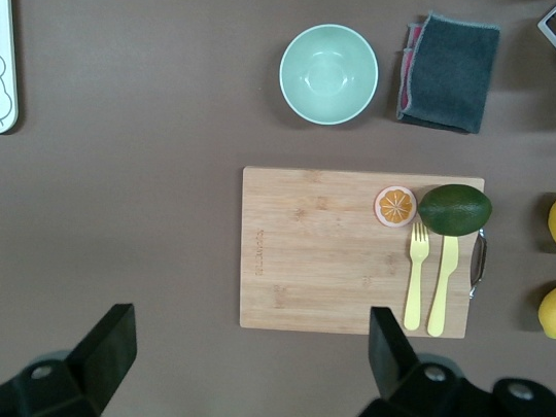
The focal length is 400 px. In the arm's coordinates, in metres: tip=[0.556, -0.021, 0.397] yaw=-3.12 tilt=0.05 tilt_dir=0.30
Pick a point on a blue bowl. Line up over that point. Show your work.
Blue bowl: pixel (328, 67)
Where the gripper would land: (284, 179)
Offset right in the image ~ 0.058 m
Offset up in the image ~ 0.147 m
Image right, in the arm's axes = (cos(yaw), sin(yaw)) = (cos(-3.12), sin(-3.12)) = (-1.000, -0.022)
Image up, in the arm's axes = (-sin(yaw), cos(yaw)) = (0.022, -1.000)
Move = offset right * image right + offset up * image up = 0.058 * (-1.000, -0.022) + 0.147 * (0.022, -1.000) = (-0.055, -0.148) m
Target = tip + move = (0.556, -0.021) + (-0.055, -0.148) = (0.501, -0.169) m
Length of the move = sqrt((-0.055)**2 + (-0.148)**2) = 0.158 m
Lined up to begin with (within 0.02 m)? 0.158 >= 0.02, so no
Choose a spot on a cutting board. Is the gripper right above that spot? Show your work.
Cutting board: pixel (322, 262)
Where the gripper would land: (284, 179)
Offset right in the image ~ 0.052 m
Offset up in the image ~ -0.119 m
Image right, in the arm's axes = (cos(yaw), sin(yaw)) = (cos(-3.12), sin(-3.12)) = (-1.000, -0.022)
Image up, in the arm's axes = (-sin(yaw), cos(yaw)) = (0.022, -1.000)
Move = offset right * image right + offset up * image up = 0.052 * (-1.000, -0.022) + (-0.119) * (0.022, -1.000) = (-0.055, 0.118) m
Target = tip + move = (0.556, -0.021) + (-0.055, 0.118) = (0.501, 0.097) m
Length of the move = sqrt((-0.055)**2 + 0.118**2) = 0.130 m
Lined up (within 0.02 m)? 0.130 >= 0.02, so no
